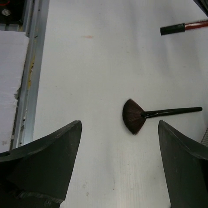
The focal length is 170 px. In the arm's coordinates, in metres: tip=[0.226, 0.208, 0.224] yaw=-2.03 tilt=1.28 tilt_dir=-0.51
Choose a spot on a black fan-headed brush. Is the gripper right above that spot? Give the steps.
Black fan-headed brush: at (137, 116)
Spot straight below the gripper: (104, 153)
Error right in the picture: about 0.065 m
Error up in the picture: about 0.077 m
Picture right, in the arm's axes = (cos(yaw), sin(yaw)) = (cos(-2.03), sin(-2.03)) = (-0.443, -0.896)
Picture up, in the arm's axes = (-sin(yaw), cos(yaw)) = (0.896, -0.443)
Move = error right * picture right + error up * picture up = 0.065 * (-0.443, -0.896) + 0.077 * (0.896, -0.443) = (0.040, -0.092) m
Target = tip + move = (0.226, 0.208) + (0.040, -0.092) = (0.266, 0.116) m
Distance to move = sqrt(0.040^2 + (-0.092)^2) = 0.100 m
Lined up (within 0.02 m)? 0.100 >= 0.02, so no
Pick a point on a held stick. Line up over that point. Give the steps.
Held stick: at (196, 25)
Spot straight below the gripper: (104, 153)
Error right in the picture: about 0.122 m
Error up in the picture: about 0.177 m
Picture right, in the arm's axes = (cos(yaw), sin(yaw)) = (cos(-2.03), sin(-2.03)) = (-0.443, -0.896)
Picture up, in the arm's axes = (-sin(yaw), cos(yaw)) = (0.896, -0.443)
Move = error right * picture right + error up * picture up = 0.122 * (-0.443, -0.896) + 0.177 * (0.896, -0.443) = (0.105, -0.188) m
Target = tip + move = (0.226, 0.208) + (0.105, -0.188) = (0.331, 0.020) m
Distance to move = sqrt(0.105^2 + (-0.188)^2) = 0.215 m
Lined up to begin with (within 0.02 m)? 0.215 >= 0.02, so no
